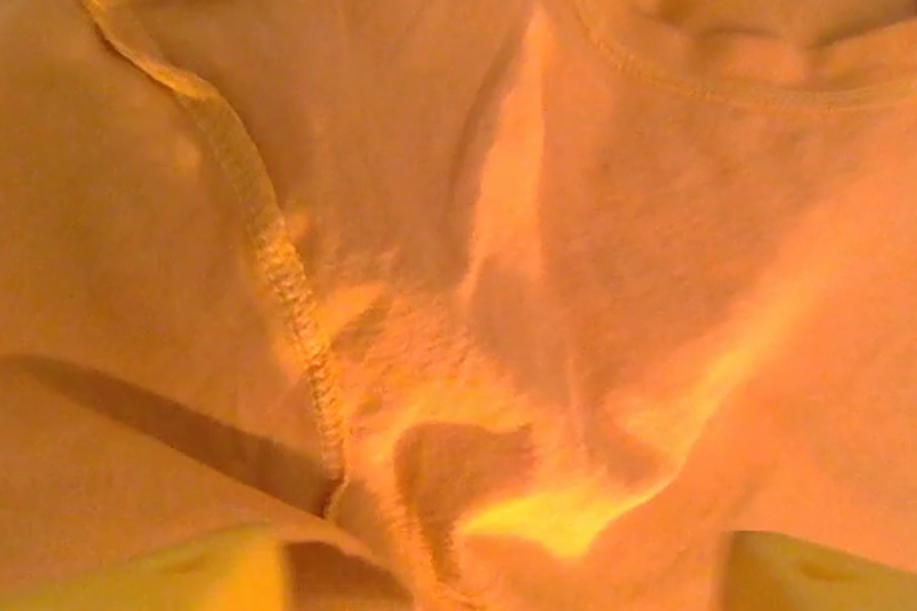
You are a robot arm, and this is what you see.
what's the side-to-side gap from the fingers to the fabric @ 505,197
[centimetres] 0.1 cm to the right
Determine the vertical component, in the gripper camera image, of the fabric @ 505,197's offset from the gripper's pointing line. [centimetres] 0.3 cm up
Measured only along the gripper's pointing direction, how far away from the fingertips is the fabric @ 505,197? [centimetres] 11.9 cm
